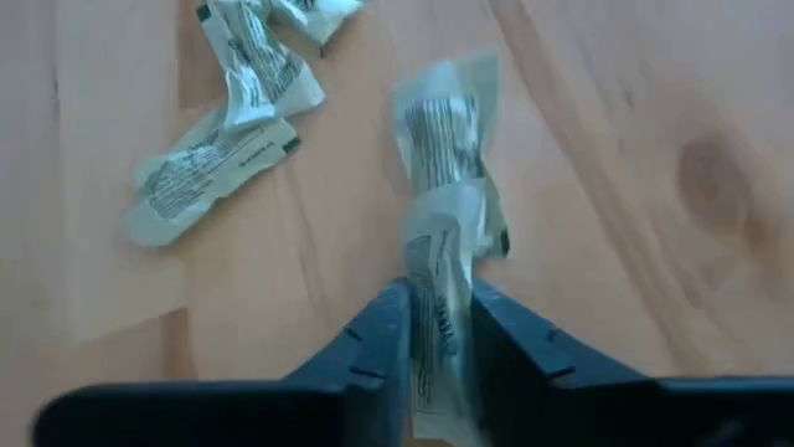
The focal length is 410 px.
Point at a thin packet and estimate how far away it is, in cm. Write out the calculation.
Location: (216, 157)
Edge pixels: (124, 225), (257, 127)
Size in pixels = √((257 - 124)² + (225 - 127)²) = 165 px
Actual size ≈ 4.7 cm
Distance from the camera = focal length × actual size / size in pixels = 410 × 4.7 / 165 = 11.7 cm
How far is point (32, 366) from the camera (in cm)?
11.1
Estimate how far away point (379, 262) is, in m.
0.097
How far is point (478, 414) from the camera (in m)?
0.086
